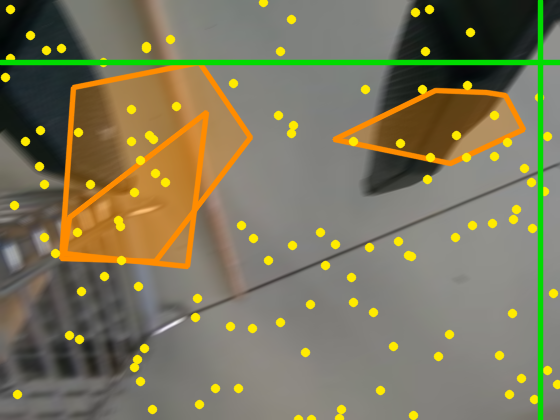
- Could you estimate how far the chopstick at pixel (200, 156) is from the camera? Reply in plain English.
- It's roughly 15.0 cm from the lens.
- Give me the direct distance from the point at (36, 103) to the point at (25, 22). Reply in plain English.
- That's roughly 1.3 cm.
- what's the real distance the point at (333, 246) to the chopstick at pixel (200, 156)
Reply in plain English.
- Around 7.2 cm, point to point.
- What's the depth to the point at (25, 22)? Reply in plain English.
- About 5.9 cm from the camera.
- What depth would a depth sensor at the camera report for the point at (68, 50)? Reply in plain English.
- It's 7.2 cm away.
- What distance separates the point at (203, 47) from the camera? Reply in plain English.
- It's 13.9 cm away.
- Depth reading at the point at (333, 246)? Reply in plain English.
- Somewhere near 16.2 cm.
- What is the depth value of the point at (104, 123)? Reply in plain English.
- Approximately 8.8 cm.
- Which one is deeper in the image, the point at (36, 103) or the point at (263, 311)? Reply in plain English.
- The point at (263, 311), I'd say.
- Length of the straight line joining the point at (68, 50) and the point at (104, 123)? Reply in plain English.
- About 2.0 cm apart.
